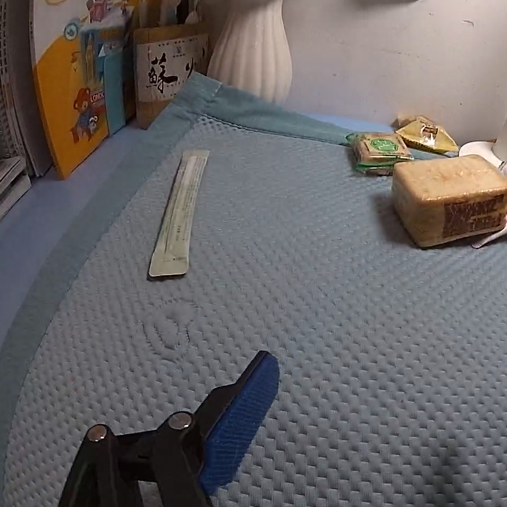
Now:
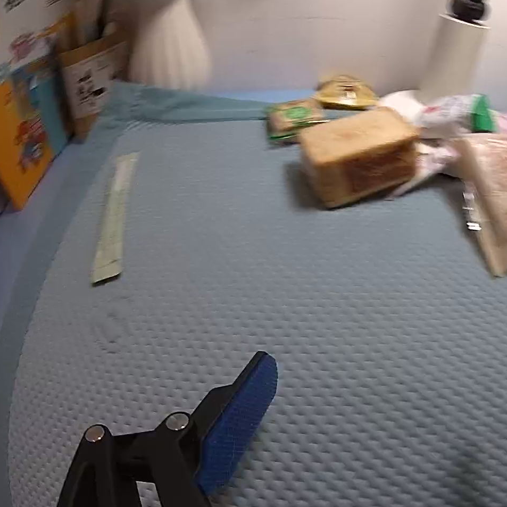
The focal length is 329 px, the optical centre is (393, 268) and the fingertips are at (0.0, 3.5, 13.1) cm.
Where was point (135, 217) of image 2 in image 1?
[206, 216]
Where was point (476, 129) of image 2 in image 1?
out of view
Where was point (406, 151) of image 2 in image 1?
[501, 202]
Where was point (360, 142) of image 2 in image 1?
[460, 186]
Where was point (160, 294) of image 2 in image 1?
[237, 306]
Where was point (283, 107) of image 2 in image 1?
[369, 137]
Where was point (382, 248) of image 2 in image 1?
[474, 295]
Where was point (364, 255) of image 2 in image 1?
[457, 298]
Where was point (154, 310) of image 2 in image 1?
[227, 322]
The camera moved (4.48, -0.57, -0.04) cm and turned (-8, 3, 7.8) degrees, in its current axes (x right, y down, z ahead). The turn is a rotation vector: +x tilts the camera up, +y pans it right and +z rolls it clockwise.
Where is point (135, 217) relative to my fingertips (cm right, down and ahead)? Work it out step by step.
Match in image 1: (206, 216)
Lens distortion: too large to triangulate
Depth ≈ 17.8 cm
Right of the camera ≈ -18.3 cm
Down from the camera ≈ -3.6 cm
From the fingertips = (right, down, depth) − fingertips = (-18.3, -3.6, 17.8) − (0.0, 3.5, 13.1) = (-18.3, -7.1, 4.7) cm
Between the fingers? no
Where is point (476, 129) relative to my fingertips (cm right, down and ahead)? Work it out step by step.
Match in image 1: out of view, so can't triangulate
Depth ≈ 22.8 cm
Right of the camera ≈ 6.3 cm
Down from the camera ≈ -10.6 cm
From the fingertips = (right, down, depth) − fingertips = (6.3, -10.6, 22.8) − (0.0, 3.5, 13.1) = (6.3, -14.1, 9.7) cm
Between the fingers? no
